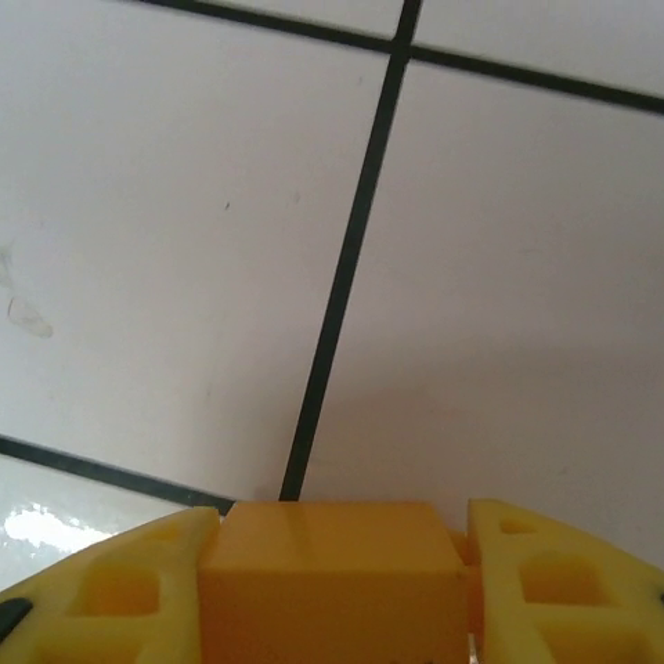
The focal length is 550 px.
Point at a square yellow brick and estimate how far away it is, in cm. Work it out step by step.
Location: (306, 581)
Endpoints: (199, 583), (465, 583)
Size in pixels = 465 − 199 = 266 px
True size ≈ 3.4 cm
Depth = focal length × true size ÷ size in pixels = 550 × 3.4 ÷ 266 = 7.0 cm
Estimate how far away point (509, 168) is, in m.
0.110
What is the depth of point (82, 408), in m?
0.114
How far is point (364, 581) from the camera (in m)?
0.073
